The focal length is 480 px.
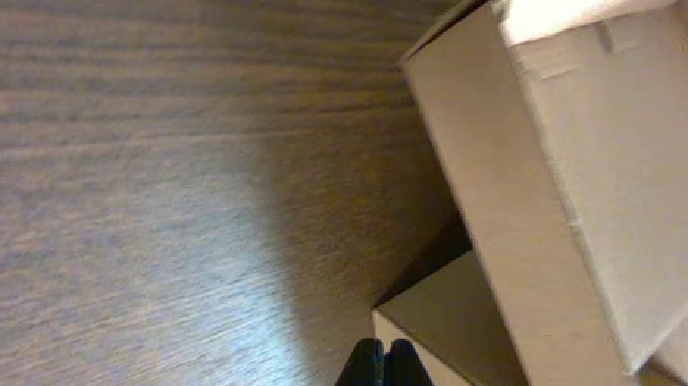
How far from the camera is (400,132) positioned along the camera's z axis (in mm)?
197

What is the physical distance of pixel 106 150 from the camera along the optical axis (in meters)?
0.14

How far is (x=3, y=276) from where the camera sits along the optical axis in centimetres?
13.3

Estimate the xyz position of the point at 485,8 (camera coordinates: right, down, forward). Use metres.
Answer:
(0.035, -0.045, 0.113)

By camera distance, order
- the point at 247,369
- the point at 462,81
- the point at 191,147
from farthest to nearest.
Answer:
the point at 247,369 → the point at 191,147 → the point at 462,81

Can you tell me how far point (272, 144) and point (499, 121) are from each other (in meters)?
0.08

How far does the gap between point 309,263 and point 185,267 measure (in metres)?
0.05

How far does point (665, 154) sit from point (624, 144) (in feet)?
0.11

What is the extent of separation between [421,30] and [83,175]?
127mm

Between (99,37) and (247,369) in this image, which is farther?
(247,369)

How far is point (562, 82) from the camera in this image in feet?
0.55

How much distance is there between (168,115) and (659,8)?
0.746 feet

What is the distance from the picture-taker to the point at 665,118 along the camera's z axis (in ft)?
0.67

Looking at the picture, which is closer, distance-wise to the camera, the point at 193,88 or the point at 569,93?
the point at 193,88

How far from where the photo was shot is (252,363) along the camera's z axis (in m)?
0.19

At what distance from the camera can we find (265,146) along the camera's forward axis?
0.539 ft

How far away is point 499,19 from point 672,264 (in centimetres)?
14.4

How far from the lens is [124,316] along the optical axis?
0.511ft

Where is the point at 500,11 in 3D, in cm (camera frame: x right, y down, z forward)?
(3.8, -4.5, 11.3)

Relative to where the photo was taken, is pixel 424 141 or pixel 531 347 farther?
pixel 424 141

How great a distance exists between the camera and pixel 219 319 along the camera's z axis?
6.95 inches

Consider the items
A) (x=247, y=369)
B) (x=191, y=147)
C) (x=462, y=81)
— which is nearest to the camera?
(x=462, y=81)

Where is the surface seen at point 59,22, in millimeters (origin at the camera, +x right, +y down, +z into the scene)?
(-68, -41, 122)
